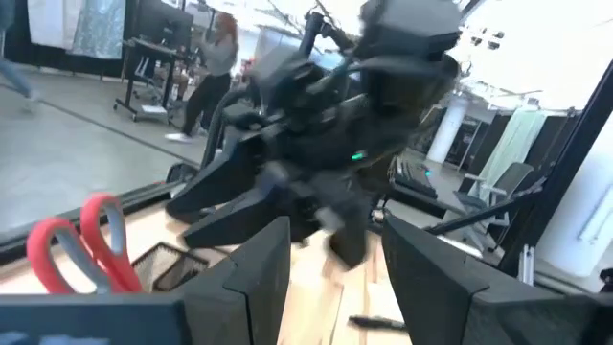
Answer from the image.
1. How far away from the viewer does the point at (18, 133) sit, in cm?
That's 246.6 cm.
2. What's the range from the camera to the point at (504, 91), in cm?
The point at (504, 91) sits about 381.5 cm away.
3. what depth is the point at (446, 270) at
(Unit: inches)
That's 2.6 in.
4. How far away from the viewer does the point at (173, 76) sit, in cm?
The depth is 392.4 cm.
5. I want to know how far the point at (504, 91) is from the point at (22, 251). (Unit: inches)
Around 179.7 in.
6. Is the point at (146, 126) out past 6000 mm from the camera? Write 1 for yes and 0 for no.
0
